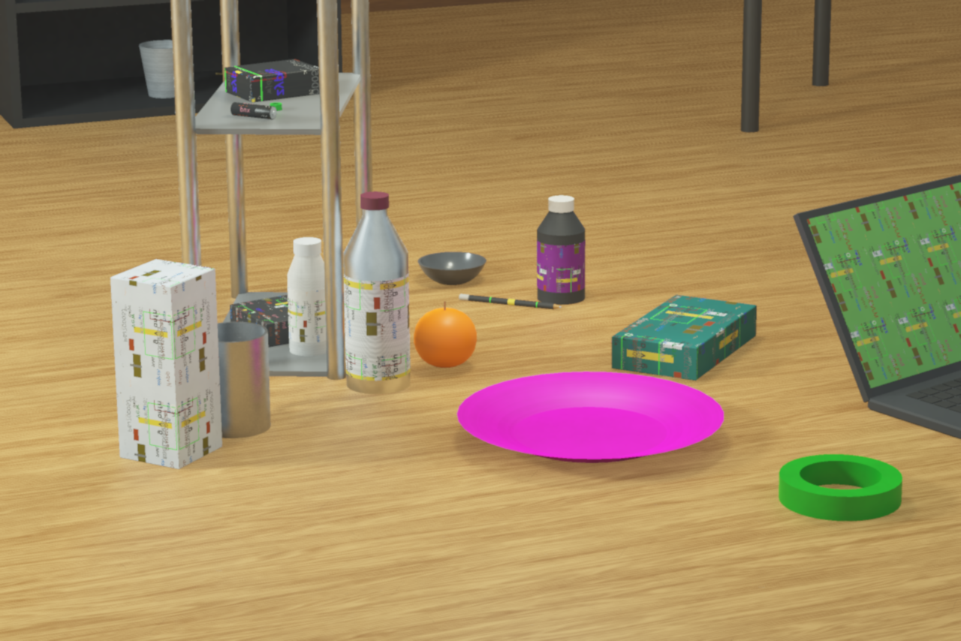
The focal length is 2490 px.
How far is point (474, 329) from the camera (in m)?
2.692
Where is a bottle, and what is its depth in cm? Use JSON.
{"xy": [561, 254], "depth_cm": 291.2}
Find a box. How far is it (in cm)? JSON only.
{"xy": [272, 80], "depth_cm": 273.4}
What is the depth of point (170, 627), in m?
2.047
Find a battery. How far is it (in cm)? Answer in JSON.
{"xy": [253, 110], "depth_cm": 264.5}
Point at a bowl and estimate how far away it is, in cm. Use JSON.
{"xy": [452, 266], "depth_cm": 305.7}
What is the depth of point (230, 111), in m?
2.685
